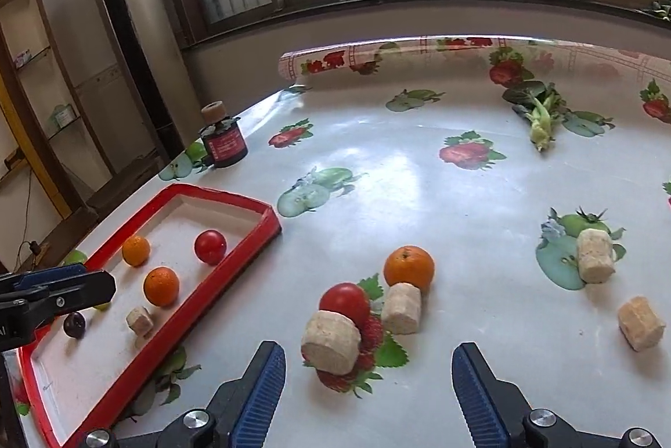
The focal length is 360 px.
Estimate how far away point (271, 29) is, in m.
1.456
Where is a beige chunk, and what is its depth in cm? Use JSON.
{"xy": [642, 327], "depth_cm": 17.3}
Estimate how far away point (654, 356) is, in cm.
17.6
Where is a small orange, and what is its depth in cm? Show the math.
Pixel: (410, 264)
Endpoints: (385, 262), (434, 270)
Size in the image = √((434 - 385)² + (270 - 262)²) = 50 px
Actual size ≈ 3.5 cm
Distance from the camera = focal length × actual size / size in the image = 360 × 3.5 / 50 = 25.2 cm
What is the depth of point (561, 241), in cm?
26.5
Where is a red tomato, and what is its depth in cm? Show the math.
Pixel: (345, 298)
Endpoints: (326, 291), (369, 312)
Size in the image = √((369 - 326)² + (312 - 291)²) = 48 px
Actual size ≈ 3.2 cm
Distance from the camera = focal length × actual size / size in the image = 360 × 3.2 / 48 = 24.0 cm
